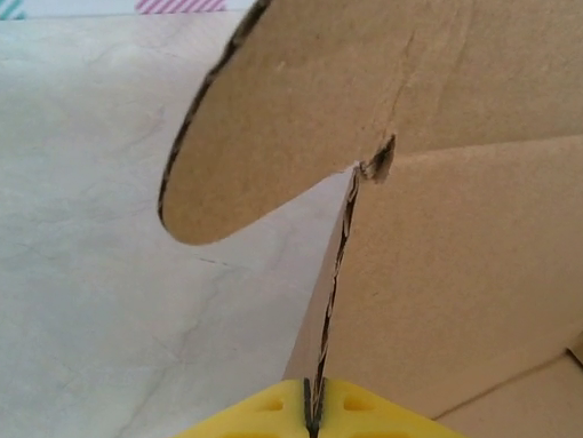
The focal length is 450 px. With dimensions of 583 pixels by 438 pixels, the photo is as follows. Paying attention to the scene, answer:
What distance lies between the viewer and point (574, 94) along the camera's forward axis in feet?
0.318

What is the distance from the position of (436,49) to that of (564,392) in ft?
1.074

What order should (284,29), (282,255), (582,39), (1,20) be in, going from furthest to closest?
(1,20) > (282,255) > (582,39) > (284,29)

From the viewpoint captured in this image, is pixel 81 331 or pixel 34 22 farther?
pixel 34 22

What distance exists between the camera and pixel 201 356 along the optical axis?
25.9cm

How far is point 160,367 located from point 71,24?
30.0 cm

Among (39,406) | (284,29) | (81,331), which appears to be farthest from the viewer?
(81,331)

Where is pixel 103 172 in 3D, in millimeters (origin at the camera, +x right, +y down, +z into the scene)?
(-128, -32, 312)

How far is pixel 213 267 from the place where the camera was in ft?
0.965

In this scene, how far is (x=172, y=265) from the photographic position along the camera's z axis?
28.7cm

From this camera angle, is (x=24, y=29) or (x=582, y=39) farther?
(x=24, y=29)

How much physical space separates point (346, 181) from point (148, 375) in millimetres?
216

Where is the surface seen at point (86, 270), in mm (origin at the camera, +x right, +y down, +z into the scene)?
(-122, 31, 269)

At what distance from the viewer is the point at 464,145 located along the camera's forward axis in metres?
0.093

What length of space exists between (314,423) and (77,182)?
0.278 metres

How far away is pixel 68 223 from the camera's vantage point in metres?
0.283

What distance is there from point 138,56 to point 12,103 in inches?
4.24

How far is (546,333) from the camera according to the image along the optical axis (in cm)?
25.6

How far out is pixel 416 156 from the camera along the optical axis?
3.47 inches

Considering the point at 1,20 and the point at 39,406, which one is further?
the point at 1,20

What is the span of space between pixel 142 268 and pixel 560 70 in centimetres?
24.8

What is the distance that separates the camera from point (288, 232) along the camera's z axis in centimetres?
32.7

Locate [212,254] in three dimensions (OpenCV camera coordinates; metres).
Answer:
(-0.052, 0.024, 0.299)
